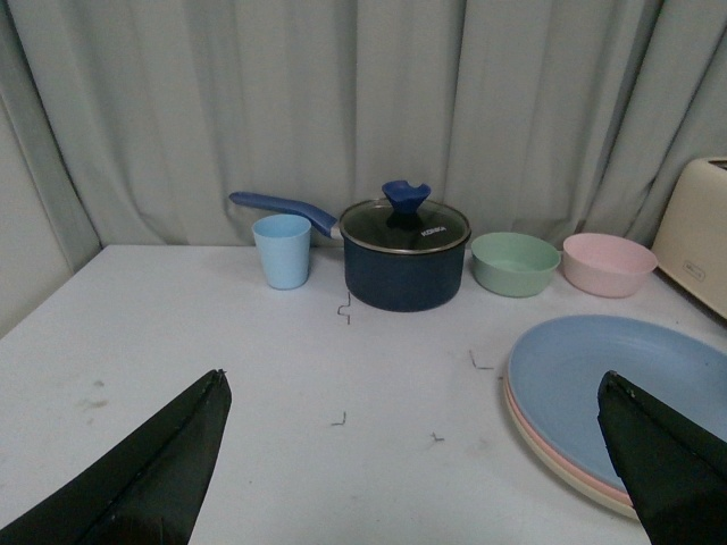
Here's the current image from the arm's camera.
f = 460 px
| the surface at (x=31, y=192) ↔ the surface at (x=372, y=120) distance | 453 mm |
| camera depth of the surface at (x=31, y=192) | 582 mm |
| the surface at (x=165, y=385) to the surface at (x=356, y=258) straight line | 259 mm |
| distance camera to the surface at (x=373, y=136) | 614 mm |
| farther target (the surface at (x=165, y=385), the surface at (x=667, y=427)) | the surface at (x=165, y=385) |
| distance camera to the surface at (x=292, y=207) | 647 mm |
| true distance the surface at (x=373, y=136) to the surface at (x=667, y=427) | 579 mm |
